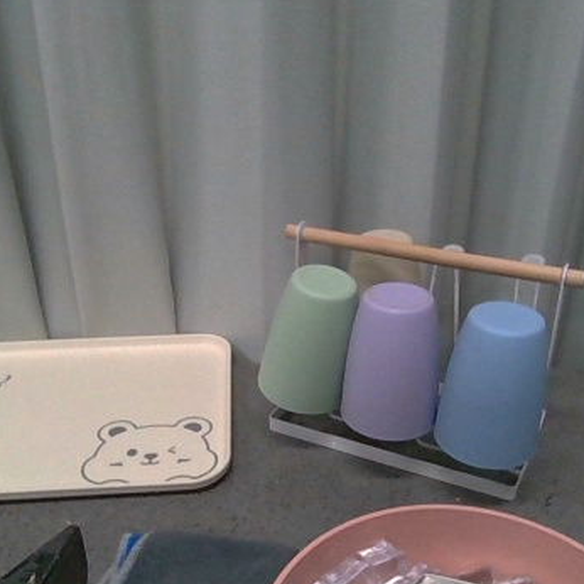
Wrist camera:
To line the gripper up with the pink bowl near (454, 540), it needs to move 8.6 centimeters right.
Only counting the approach direction, the pink bowl near (454, 540) is forward of the fingertip plane by 22.0 centimeters.
